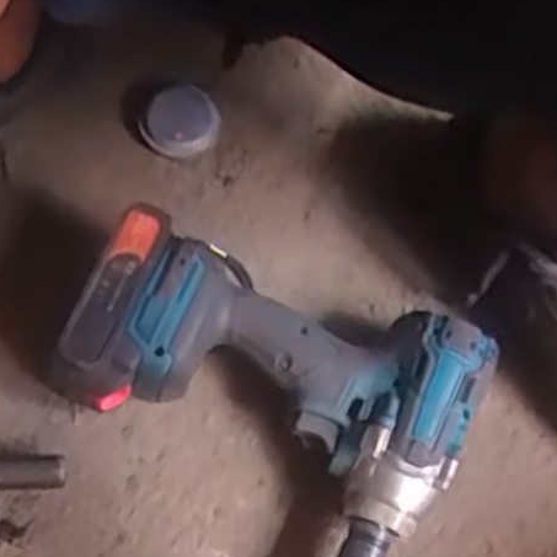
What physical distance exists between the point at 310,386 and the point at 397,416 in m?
0.05

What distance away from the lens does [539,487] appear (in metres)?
0.59

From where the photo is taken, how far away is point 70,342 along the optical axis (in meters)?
0.50

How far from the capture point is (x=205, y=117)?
647 mm

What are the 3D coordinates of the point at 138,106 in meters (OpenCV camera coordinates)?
(-0.097, -0.118, 0.669)

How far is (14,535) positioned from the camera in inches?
21.12

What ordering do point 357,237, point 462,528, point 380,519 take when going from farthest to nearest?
point 357,237, point 462,528, point 380,519

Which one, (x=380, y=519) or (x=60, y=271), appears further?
(x=60, y=271)

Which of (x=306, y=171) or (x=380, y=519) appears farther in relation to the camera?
(x=306, y=171)

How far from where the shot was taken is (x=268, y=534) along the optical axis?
1.847ft

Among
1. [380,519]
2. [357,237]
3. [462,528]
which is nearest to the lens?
[380,519]

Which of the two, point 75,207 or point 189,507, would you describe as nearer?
point 189,507

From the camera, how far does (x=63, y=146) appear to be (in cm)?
63.7

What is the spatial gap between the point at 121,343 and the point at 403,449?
0.548 ft

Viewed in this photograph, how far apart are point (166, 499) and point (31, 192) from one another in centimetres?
22.0

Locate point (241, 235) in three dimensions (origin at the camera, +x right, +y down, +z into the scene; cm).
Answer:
(-2.5, -2.7, 62.9)

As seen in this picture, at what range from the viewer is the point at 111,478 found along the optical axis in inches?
21.98

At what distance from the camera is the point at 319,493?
56.7cm

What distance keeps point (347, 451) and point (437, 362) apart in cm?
7.2

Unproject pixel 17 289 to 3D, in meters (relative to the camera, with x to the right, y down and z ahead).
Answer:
(-0.166, 0.006, 0.598)

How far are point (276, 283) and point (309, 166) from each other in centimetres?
9.0

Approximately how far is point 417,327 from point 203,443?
145 mm

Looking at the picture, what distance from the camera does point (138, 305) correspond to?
0.52 metres
